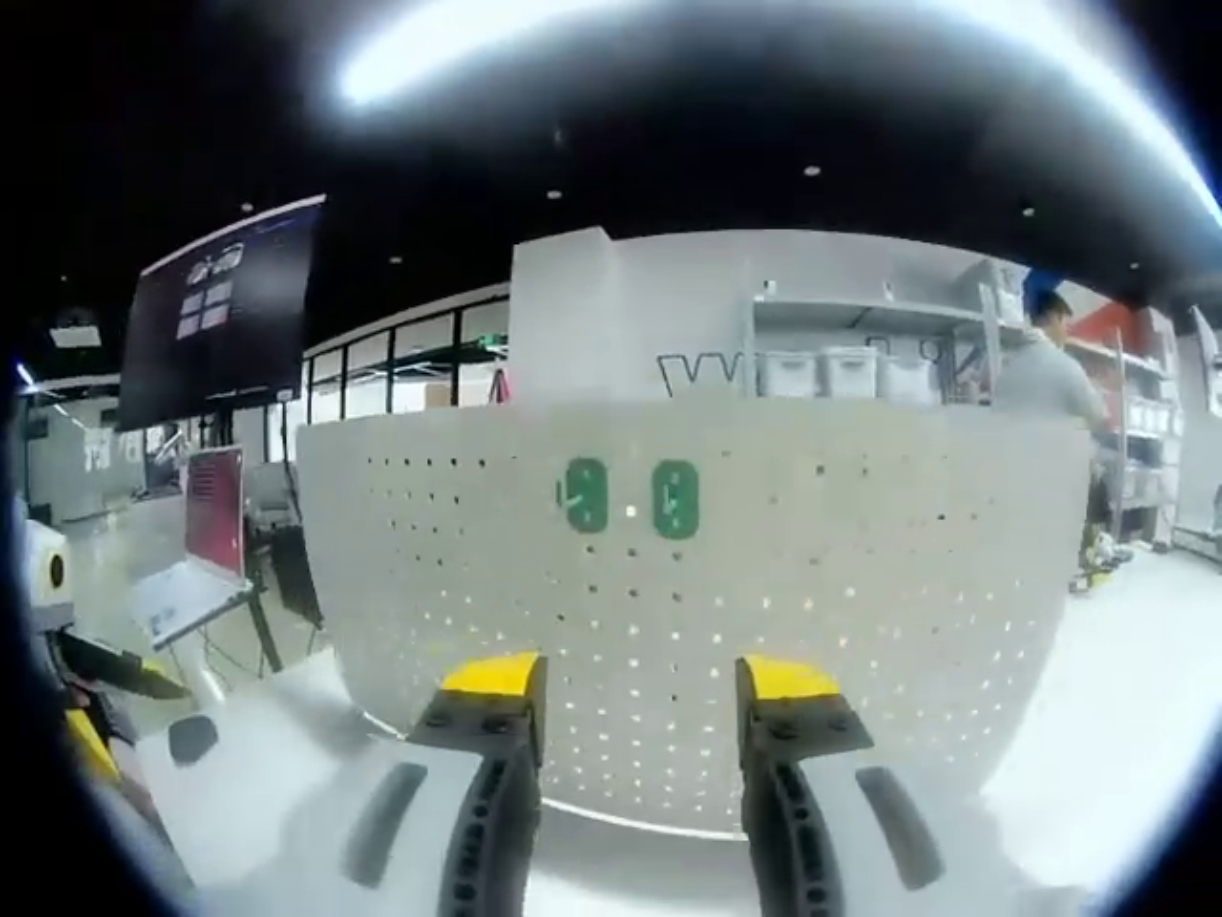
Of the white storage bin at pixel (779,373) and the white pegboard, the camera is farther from the white storage bin.
